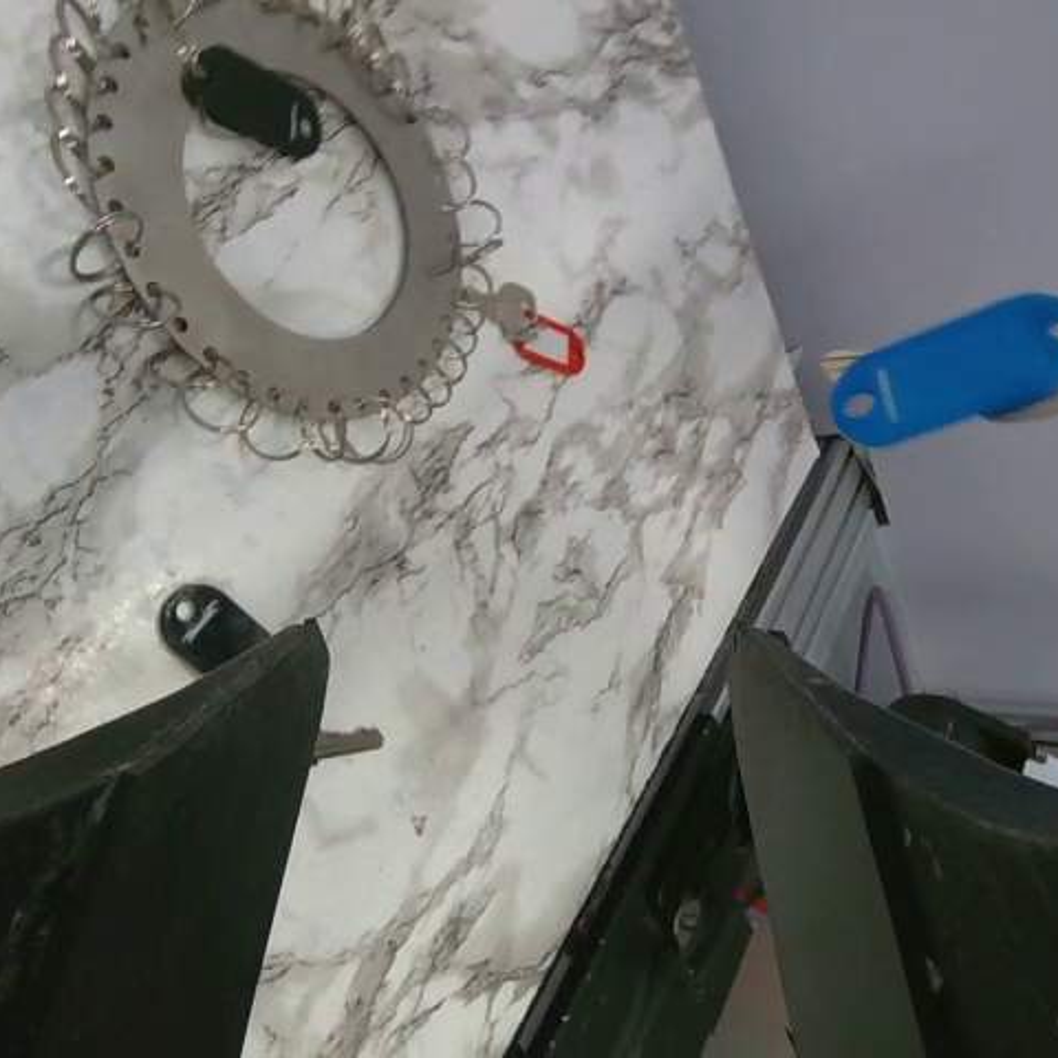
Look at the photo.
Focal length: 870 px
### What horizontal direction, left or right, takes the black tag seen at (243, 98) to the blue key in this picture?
right

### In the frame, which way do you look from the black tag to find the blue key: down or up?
down

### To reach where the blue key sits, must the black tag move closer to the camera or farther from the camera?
closer

